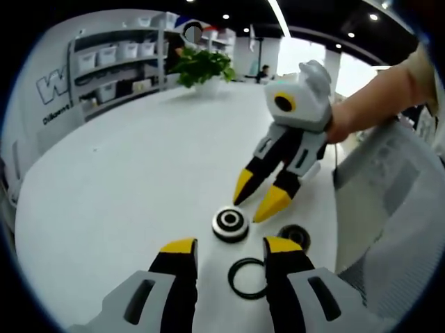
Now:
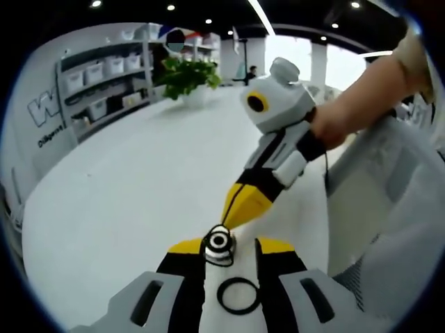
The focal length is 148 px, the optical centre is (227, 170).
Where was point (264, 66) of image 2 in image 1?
[276, 66]
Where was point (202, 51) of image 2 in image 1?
[216, 45]
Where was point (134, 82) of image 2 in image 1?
[146, 68]
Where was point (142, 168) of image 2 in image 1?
[153, 146]
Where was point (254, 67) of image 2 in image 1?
[267, 67]
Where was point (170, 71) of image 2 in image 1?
[185, 59]
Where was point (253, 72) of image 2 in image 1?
[265, 71]
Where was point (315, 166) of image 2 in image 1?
[326, 162]
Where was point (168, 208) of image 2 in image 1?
[180, 185]
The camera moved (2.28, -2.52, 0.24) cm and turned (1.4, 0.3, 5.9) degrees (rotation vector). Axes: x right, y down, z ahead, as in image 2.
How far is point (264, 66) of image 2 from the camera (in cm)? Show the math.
Match in image 1: (276, 66)
Lens distortion: too large to triangulate
Depth by eye ≈ 376.4 cm
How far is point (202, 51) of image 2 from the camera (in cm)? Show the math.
Match in image 1: (216, 45)
Lens distortion: too large to triangulate
Depth by eye ≈ 279.8 cm
